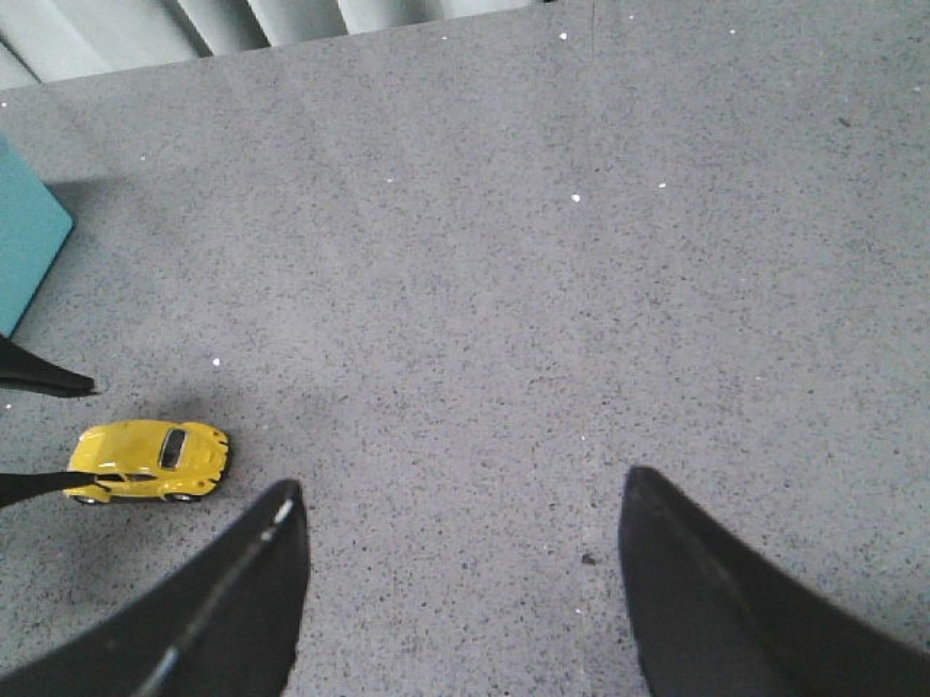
<question>Does the yellow beetle near x=140, y=458 sit on the left-hand side of the gripper in this picture? Return a boolean.</question>
<answer>True</answer>
<question>Robot self-check: advance 60 centimeters in gripper direction; still short of the yellow beetle near x=140, y=458? Return a boolean.</question>
<answer>False</answer>
